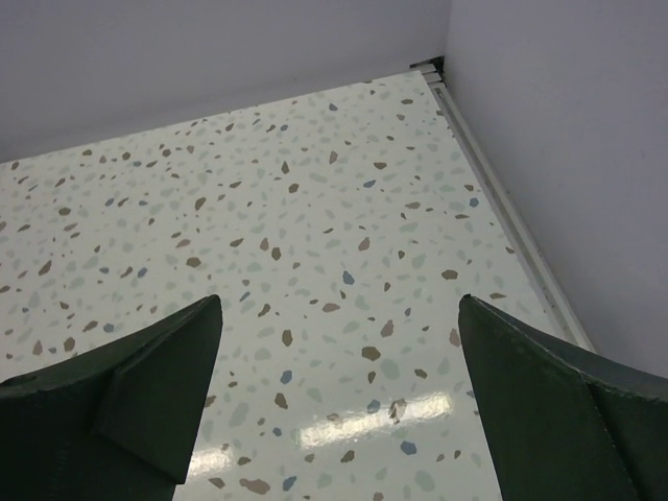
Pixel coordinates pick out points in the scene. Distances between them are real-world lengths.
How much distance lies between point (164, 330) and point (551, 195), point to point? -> 486 mm
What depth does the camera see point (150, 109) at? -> 711 mm
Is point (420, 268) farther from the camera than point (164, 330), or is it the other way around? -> point (420, 268)
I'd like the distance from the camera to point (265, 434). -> 420 mm
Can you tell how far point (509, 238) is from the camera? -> 521 mm
